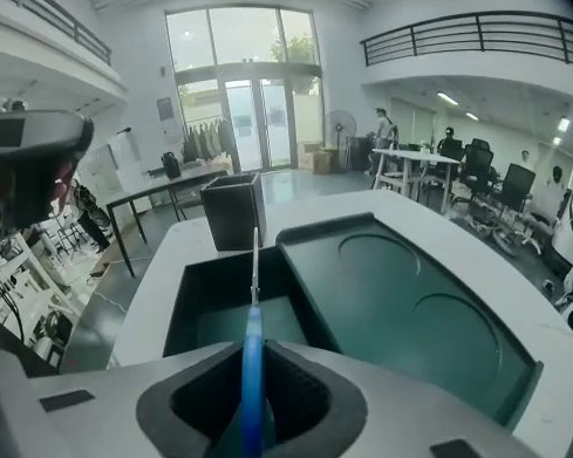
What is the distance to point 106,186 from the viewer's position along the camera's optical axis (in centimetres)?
237.9

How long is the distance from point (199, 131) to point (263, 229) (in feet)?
13.123

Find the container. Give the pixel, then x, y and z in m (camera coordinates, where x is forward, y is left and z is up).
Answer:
[233,209], at (0.270, 0.082, 0.033)

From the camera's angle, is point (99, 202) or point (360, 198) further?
point (99, 202)

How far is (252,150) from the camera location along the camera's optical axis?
4.309 m

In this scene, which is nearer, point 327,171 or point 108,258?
point 108,258

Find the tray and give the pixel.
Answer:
(401,298)

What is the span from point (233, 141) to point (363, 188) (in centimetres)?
287.2

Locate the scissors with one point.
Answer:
(251, 349)

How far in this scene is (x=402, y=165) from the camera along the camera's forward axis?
91.32 inches

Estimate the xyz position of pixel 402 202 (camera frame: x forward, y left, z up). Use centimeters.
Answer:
(50.3, -35.0, 8.7)

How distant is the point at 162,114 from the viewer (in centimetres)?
282.9

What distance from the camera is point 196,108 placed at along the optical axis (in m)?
3.303

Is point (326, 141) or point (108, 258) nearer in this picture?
point (108, 258)

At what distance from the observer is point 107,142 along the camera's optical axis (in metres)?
2.291

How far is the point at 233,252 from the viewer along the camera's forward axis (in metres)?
0.309

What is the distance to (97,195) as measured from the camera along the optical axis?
7.318 feet

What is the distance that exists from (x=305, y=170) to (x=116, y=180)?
14.389 feet

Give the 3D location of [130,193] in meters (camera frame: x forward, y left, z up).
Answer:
(1.064, 1.194, 0.316)

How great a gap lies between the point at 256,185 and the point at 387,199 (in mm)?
432
